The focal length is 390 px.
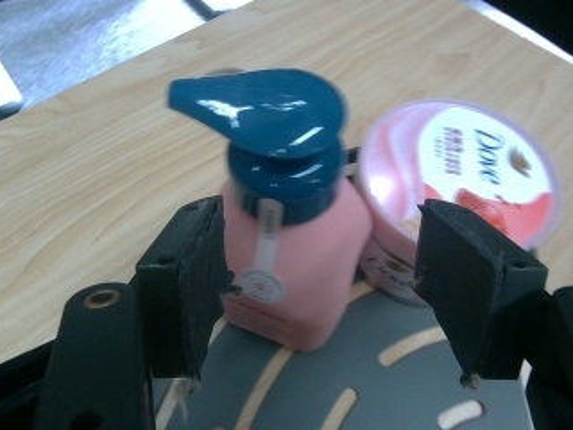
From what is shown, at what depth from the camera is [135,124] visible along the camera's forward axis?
0.300 m

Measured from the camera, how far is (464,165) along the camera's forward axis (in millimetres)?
190

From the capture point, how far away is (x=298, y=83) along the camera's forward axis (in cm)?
11.2

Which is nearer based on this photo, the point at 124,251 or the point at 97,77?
the point at 124,251

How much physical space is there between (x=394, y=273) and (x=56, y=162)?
0.247 m

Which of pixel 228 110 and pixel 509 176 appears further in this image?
pixel 509 176

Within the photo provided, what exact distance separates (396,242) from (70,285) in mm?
191

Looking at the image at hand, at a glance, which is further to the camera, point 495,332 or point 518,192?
point 518,192

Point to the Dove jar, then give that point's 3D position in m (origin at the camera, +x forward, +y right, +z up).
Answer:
[455,180], at (0.186, 0.081, 0.017)

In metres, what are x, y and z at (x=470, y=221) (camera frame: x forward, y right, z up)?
(0.090, 0.043, -0.001)

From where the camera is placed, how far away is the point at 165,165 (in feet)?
0.918

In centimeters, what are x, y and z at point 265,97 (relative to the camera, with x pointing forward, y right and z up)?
(10.8, -0.6, 3.3)

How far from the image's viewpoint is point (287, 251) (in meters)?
0.134

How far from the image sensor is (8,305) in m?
0.227

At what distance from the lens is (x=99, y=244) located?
9.75 inches

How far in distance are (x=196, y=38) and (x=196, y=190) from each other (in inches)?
6.65

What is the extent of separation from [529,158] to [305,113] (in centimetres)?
14.4

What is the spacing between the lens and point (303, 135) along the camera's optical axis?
0.107 meters
